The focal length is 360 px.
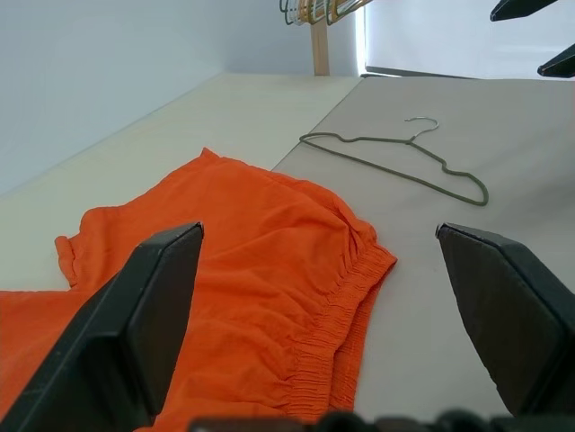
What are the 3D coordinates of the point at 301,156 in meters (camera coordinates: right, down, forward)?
(0.020, -0.091, 0.533)

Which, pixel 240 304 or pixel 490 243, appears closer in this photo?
pixel 490 243

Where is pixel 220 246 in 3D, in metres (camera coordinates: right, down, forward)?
(-0.071, 0.031, 0.378)

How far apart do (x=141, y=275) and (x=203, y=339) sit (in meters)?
0.23

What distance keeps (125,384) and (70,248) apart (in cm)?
42.0

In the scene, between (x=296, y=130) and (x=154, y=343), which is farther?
(x=296, y=130)

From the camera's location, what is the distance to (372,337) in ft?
0.88

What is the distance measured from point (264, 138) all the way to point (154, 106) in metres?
0.35

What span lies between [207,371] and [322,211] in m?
0.19

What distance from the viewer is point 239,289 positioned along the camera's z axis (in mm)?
315

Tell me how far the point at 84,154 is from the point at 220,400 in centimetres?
63.3

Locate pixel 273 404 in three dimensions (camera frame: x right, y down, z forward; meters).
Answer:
(-0.009, 0.123, 0.233)

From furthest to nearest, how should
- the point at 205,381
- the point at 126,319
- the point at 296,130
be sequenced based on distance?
the point at 296,130 > the point at 205,381 > the point at 126,319

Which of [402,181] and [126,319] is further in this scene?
[402,181]

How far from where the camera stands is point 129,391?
66 millimetres

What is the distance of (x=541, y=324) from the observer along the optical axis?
64 millimetres

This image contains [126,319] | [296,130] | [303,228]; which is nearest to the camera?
[126,319]

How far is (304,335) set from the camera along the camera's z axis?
27.1 centimetres

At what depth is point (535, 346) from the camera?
6.5cm

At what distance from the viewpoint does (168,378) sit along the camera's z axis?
0.251 ft

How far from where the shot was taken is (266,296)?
304 millimetres

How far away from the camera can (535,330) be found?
6.5 cm

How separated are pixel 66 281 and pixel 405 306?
1.180ft
